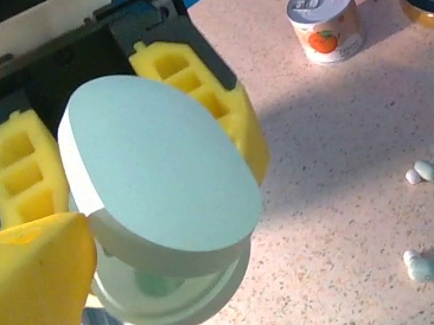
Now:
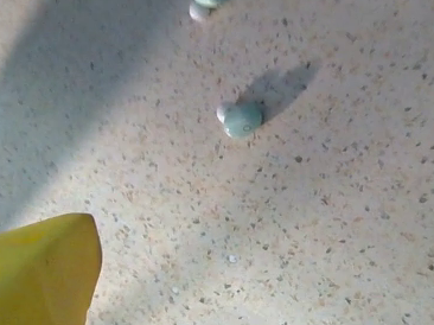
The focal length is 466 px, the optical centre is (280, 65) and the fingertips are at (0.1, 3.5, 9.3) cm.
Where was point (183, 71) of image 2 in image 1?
[381, 210]
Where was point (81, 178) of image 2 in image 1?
[262, 242]
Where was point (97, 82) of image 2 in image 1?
[305, 181]
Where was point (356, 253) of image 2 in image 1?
out of view
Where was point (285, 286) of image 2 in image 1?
out of view
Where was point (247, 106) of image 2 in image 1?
[430, 261]
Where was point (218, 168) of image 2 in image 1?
[386, 294]
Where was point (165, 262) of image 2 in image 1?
out of view
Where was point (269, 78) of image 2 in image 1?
out of view
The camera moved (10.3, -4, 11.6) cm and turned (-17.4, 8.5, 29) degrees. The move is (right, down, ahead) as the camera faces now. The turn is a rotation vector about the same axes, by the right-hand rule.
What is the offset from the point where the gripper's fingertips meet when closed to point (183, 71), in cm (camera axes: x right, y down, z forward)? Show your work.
Match in image 1: (381, 210)
Lens distortion: small
Corrected for the turn = (381, 210) rotated by (17.4, -8.5, -29) degrees = (331, 22)
Parallax in x = 331 − 183 = 148 px
Pixels from centre = 331 − 280 = 51 px
Depth = (focal length × move right − pixels from centre × move ahead) / parallax = (466 × 10.3 − 51 × 11.6) / 148 = (4799.8 − 591.6) / 148 = 4208.2 / 148 = 28.4 cm
Right of the camera = (x − centre x) × depth / focal length = (183 − 280) × 28.4 / 466 = -5.9 cm
Down from the camera = (y − centre y) × depth / focal length = (71 − 65) × 28.4 / 466 = 0.4 cm
From the fingertips = (right, down, depth) − fingertips = (-5.9, 0.4, 28.4) − (0.1, 3.5, 9.3) = (-6.0, -3.1, 19.1) cm
Is that point where the fingertips would close? no
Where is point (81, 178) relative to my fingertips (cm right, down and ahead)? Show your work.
Match in image 1: (262, 242)
Lens distortion: small
Corrected for the turn = (262, 242) rotated by (17.4, -8.5, -29) degrees = (247, 103)
Parallax in x = 247 − 81 = 166 px
Pixels from centre = 247 − 280 = -33 px
Depth = (focal length × move right − pixels from centre × move ahead) / parallax = (466 × 10.3 − (-33) × 11.6) / 166 = (4799.8 − (-382.8)) / 166 = 5182.6 / 166 = 31.2 cm
Right of the camera = (x − centre x) × depth / focal length = (81 − 280) × 31.2 / 466 = -13.3 cm
Down from the camera = (y − centre y) × depth / focal length = (178 − 65) × 31.2 / 466 = 7.6 cm
From the fingertips = (right, down, depth) − fingertips = (-13.3, 7.6, 31.2) − (0.1, 3.5, 9.3) = (-13.4, 4.1, 21.9) cm
Is that point where the fingertips would close? no
